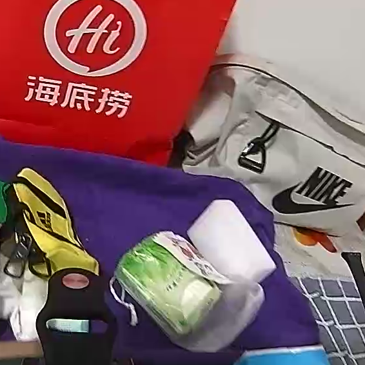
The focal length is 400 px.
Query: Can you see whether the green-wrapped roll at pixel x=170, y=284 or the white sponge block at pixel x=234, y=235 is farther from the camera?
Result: white sponge block
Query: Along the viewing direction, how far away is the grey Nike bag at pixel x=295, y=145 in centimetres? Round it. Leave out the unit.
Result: 45
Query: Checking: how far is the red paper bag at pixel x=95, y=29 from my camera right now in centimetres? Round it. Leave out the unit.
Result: 32
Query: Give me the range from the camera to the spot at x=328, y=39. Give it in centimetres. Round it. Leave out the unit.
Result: 54
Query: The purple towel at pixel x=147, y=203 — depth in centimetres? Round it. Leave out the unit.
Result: 41
